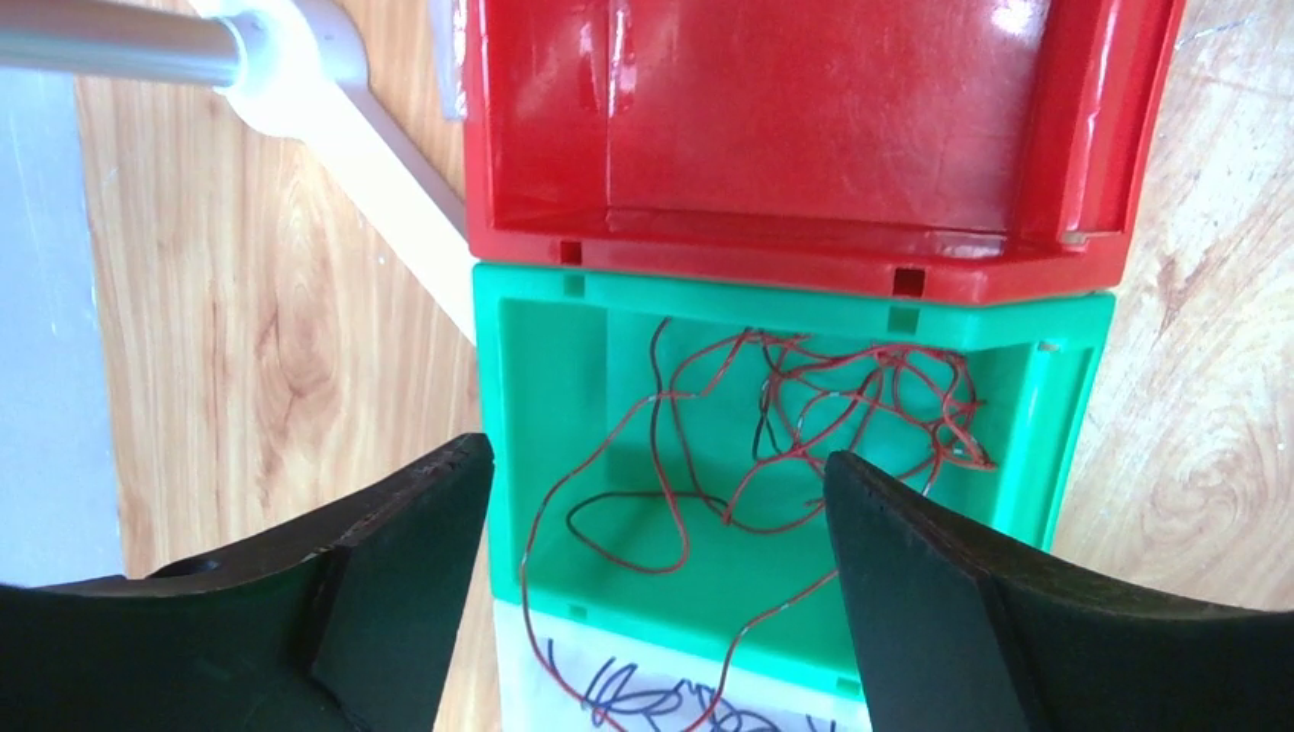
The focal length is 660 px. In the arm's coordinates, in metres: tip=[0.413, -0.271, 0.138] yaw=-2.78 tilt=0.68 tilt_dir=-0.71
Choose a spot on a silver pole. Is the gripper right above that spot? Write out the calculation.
Silver pole: at (83, 37)
Where the gripper would land: (766, 347)
Gap right in the image: about -0.195 m
Gap up in the image: about 0.100 m
Image right, in the arm's axes = (cos(yaw), sin(yaw)) = (cos(-2.78), sin(-2.78)) = (-0.935, -0.354)
Image up, in the arm's axes = (-sin(yaw), cos(yaw)) = (0.354, -0.935)
Move = gap right * image right + gap up * image up = -0.195 * (-0.935, -0.354) + 0.100 * (0.354, -0.935) = (0.218, -0.024) m
New position = tip + move = (0.413, -0.271) + (0.218, -0.024) = (0.631, -0.295) m
Length of the move = sqrt(0.218^2 + (-0.024)^2) = 0.219 m
Lined up (within 0.02 m)? 0.219 >= 0.02, so no
